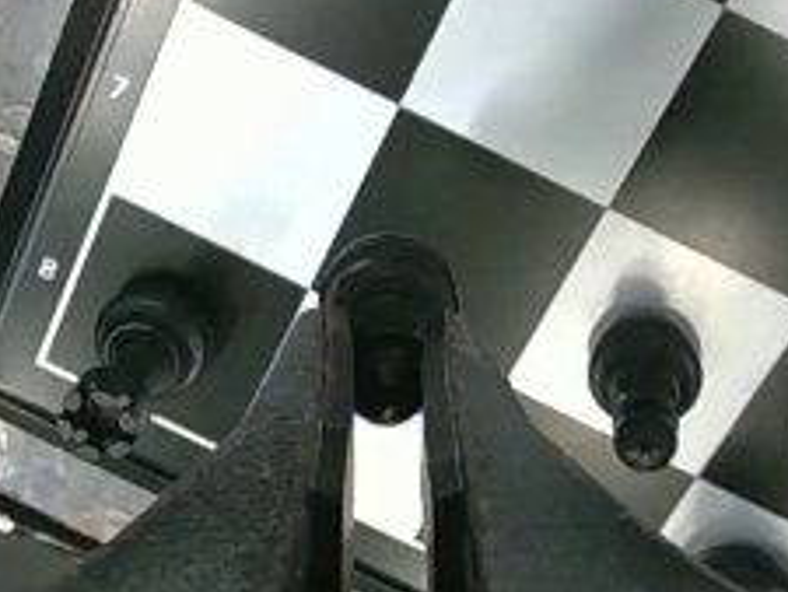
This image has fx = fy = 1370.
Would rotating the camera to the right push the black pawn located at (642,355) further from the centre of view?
no

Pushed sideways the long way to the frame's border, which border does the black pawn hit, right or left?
left

